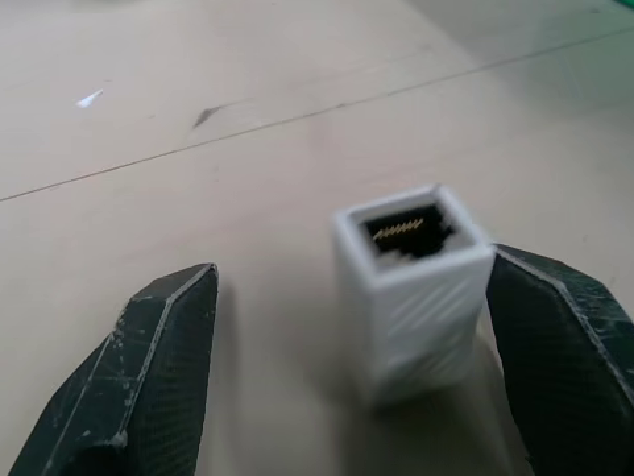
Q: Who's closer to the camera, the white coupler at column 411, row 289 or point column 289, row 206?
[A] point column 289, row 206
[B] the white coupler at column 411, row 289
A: [B]
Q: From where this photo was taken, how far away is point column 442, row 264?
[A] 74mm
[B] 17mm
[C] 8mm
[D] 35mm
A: [A]
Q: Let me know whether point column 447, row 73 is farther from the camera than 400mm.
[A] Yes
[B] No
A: [B]
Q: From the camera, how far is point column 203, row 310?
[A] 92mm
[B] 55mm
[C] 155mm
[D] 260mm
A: [A]
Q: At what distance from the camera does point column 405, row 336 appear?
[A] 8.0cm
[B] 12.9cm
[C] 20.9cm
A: [A]
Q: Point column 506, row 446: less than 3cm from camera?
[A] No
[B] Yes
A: [A]
